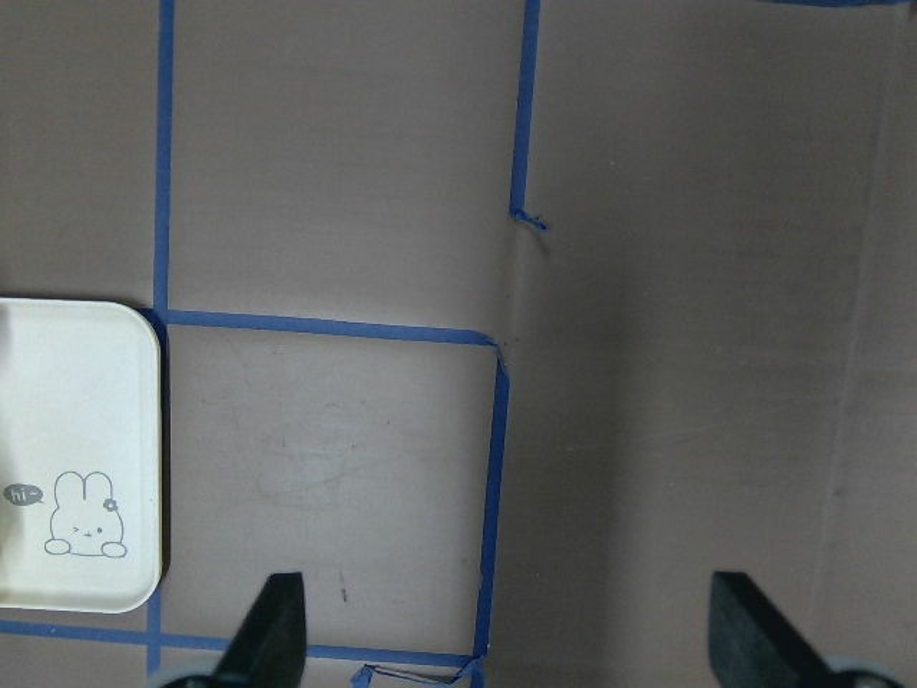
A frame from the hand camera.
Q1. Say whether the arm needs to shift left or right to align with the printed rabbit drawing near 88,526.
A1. Left, no doubt.

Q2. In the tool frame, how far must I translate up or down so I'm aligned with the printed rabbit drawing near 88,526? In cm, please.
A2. You'd move 10.8 centimetres down.

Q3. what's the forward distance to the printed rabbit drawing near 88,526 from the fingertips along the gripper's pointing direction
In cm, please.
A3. Close to 30.6 centimetres.

